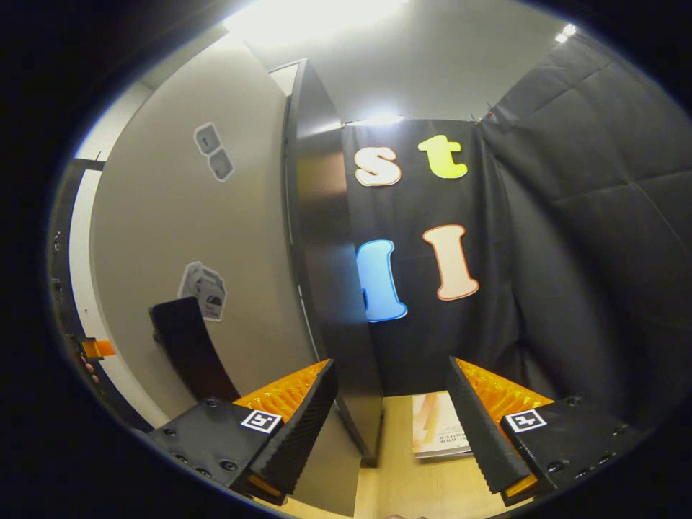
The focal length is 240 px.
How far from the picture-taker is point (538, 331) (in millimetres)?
532

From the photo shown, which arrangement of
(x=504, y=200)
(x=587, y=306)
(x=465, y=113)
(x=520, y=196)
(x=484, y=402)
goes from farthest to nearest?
(x=465, y=113) > (x=504, y=200) > (x=520, y=196) > (x=587, y=306) > (x=484, y=402)

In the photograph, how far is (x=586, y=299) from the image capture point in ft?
1.11

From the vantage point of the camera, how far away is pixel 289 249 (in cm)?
29.9

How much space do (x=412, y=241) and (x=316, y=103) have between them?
630mm

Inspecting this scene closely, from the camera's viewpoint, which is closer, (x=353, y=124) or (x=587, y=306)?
(x=587, y=306)

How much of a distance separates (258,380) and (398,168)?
946mm

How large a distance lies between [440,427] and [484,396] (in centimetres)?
51.5

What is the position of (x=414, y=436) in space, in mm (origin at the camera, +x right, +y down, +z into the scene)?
(134, 484, 376)

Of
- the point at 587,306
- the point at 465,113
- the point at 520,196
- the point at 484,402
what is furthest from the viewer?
the point at 465,113

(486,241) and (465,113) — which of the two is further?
(465,113)

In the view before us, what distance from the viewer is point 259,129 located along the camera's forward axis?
0.762ft

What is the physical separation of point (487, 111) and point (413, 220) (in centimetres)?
92.1

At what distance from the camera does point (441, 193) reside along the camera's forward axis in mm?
847

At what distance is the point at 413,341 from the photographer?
76.6cm

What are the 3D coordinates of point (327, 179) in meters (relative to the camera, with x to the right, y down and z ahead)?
(-0.042, -0.181, 0.435)

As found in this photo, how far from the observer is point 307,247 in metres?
0.31

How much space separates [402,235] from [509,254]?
0.44 metres

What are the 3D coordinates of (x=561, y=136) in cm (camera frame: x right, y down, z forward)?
(58.0, -42.1, 33.6)

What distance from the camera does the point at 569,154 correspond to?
33.0cm

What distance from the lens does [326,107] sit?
45.0cm

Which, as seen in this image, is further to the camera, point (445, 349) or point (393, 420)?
point (445, 349)

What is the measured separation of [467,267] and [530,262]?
25.1 cm
